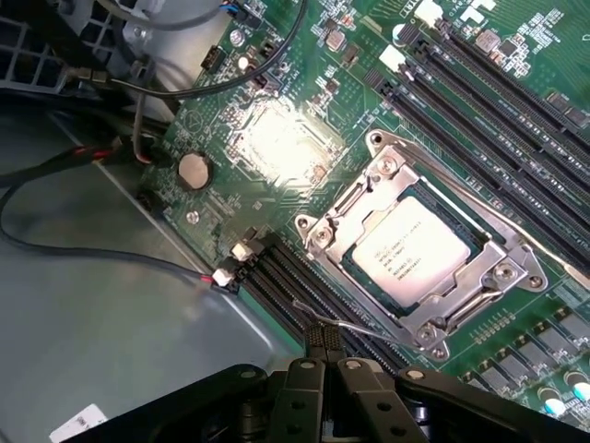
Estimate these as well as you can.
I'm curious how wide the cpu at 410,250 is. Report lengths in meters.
0.042 meters
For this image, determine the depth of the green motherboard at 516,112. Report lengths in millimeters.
145 millimeters
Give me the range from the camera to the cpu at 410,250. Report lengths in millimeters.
165 millimeters
